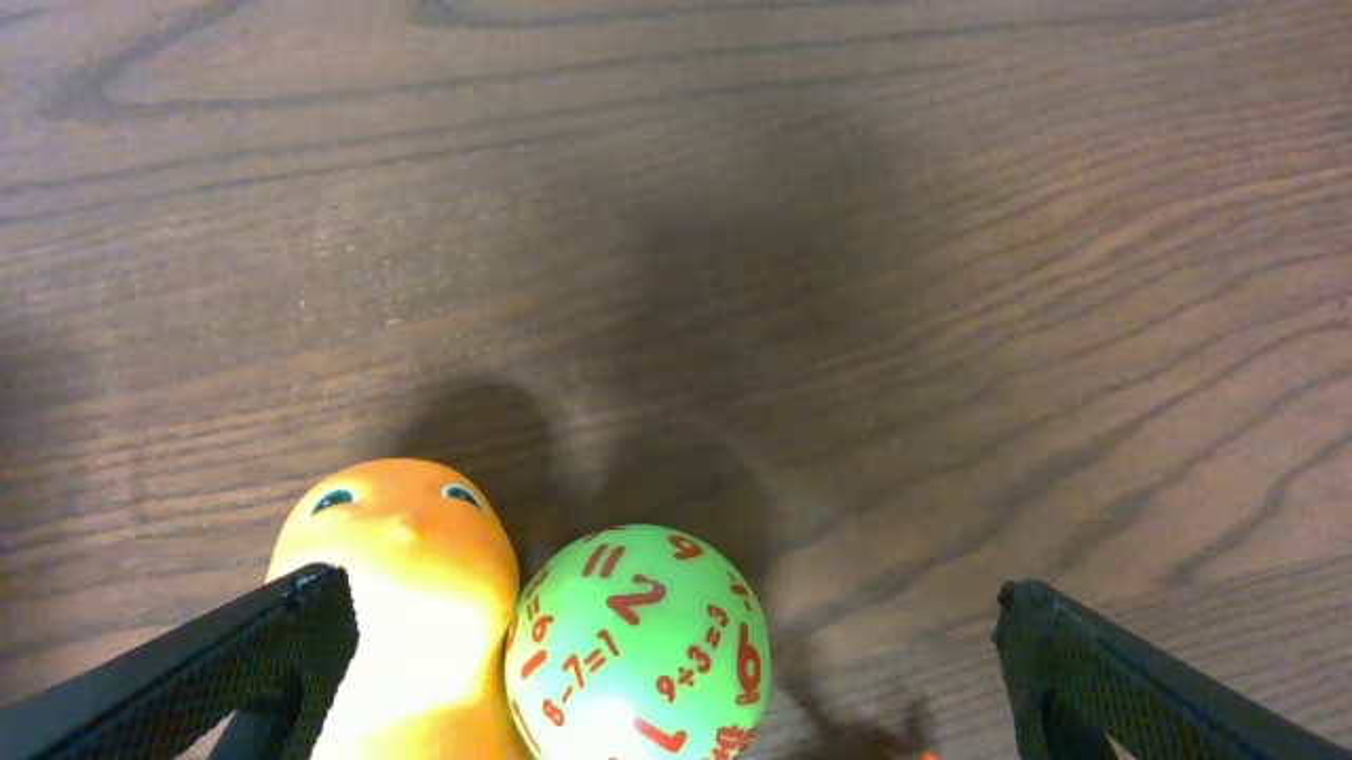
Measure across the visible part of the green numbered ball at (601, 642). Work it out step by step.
True span ≈ 6.1 cm
Edges: (508, 642), (767, 642)
Span in the image = 767 - 508 = 259 px
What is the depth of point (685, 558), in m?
0.16
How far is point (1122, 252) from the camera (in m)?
0.24
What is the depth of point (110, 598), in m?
0.21
